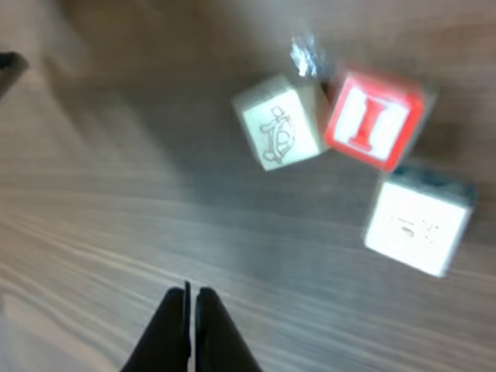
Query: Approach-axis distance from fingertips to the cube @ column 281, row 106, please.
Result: 97 millimetres.
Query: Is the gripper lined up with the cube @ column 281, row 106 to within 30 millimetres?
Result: No.
